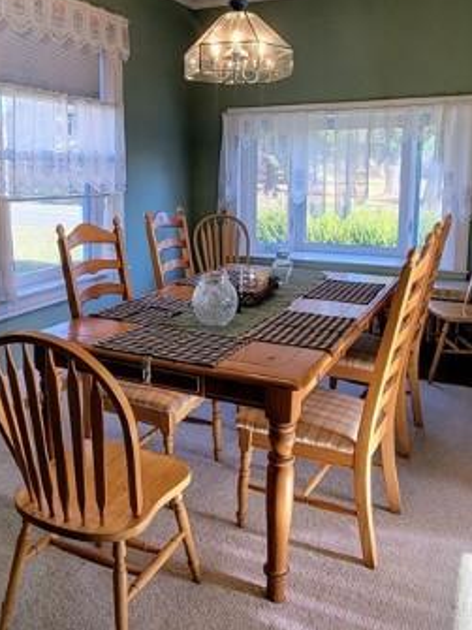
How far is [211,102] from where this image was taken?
455 cm

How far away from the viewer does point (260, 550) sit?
2149 millimetres

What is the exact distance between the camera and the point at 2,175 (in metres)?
2.90

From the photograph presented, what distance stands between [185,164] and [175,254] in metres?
0.96

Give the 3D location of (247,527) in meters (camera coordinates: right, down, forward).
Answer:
(0.03, 0.74, 2.26)

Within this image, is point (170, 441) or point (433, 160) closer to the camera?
point (170, 441)

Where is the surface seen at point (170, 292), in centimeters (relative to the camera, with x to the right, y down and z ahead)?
(-31, -12, 265)

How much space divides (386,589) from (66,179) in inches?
99.6

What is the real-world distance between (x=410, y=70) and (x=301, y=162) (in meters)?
0.97

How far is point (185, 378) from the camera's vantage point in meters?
1.82

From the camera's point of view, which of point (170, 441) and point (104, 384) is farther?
point (170, 441)

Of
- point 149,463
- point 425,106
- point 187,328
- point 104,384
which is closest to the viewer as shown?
point 104,384

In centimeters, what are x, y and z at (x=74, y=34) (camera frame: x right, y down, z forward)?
(-94, -163, 318)

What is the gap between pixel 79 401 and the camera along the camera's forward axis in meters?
1.32

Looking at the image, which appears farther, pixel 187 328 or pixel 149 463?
pixel 187 328

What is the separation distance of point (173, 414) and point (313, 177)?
9.18 feet

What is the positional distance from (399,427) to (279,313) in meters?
0.85

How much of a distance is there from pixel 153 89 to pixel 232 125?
28.2 inches

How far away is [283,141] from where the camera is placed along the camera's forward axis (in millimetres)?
4425

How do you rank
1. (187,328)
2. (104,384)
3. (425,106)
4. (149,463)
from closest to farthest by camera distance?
(104,384) → (149,463) → (187,328) → (425,106)

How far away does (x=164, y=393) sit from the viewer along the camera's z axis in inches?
86.7

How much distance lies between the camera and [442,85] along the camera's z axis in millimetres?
3946

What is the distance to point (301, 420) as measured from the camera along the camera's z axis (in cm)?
205
